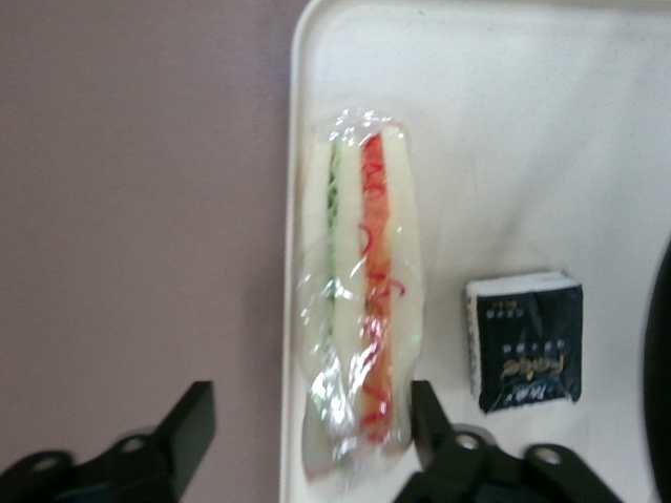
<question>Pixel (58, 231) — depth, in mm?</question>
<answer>231 millimeters.</answer>
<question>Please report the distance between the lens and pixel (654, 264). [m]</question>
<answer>Its depth is about 0.216 meters.</answer>
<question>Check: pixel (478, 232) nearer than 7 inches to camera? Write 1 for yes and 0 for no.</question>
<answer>0</answer>
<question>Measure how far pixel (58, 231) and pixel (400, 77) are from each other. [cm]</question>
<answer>roughly 20.7 centimeters</answer>
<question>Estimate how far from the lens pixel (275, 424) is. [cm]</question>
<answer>I'd estimate 26.3 centimeters.</answer>
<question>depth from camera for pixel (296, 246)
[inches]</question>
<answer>8.7 inches, roughly.</answer>
